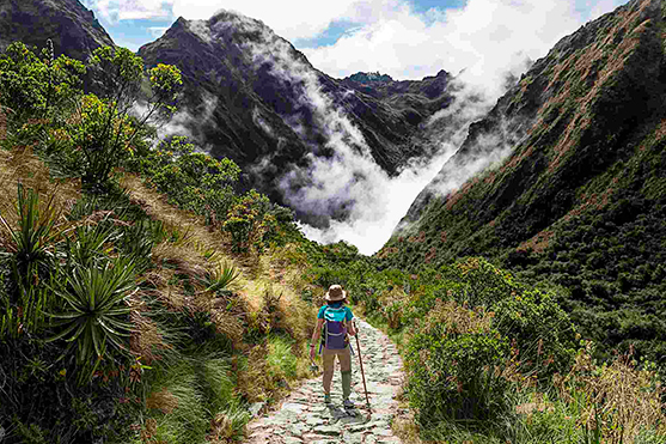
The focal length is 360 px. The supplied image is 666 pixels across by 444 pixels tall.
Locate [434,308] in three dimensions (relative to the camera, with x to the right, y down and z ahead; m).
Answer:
(2.79, 2.37, 9.95)

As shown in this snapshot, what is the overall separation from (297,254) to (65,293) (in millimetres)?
13619

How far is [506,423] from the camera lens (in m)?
3.97

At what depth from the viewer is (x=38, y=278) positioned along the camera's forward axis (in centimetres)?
329

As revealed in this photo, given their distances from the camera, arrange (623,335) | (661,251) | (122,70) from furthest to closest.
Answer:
(661,251), (623,335), (122,70)

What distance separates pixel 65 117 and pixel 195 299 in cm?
600

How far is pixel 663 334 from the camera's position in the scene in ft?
155

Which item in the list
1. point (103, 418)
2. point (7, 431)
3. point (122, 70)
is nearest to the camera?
point (7, 431)

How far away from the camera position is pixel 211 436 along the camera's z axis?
435 cm

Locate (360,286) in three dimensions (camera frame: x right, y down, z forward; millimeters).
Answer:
(1488, 3493, 19637)

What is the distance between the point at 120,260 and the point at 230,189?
954 cm

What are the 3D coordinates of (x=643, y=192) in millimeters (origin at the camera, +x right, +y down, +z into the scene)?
(61555, -5895, 71063)

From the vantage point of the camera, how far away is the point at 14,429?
2.75 meters

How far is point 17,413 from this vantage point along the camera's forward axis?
112 inches

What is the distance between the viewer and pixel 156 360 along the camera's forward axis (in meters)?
4.22

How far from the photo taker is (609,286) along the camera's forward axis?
64.3 m

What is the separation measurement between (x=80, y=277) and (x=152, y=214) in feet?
13.2

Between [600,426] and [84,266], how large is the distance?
15.8 ft

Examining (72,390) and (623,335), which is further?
(623,335)

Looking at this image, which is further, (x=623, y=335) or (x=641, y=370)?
(x=623, y=335)

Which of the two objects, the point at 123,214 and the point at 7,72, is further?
the point at 7,72

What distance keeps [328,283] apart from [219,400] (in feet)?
42.7

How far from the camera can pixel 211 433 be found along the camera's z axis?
14.5 ft
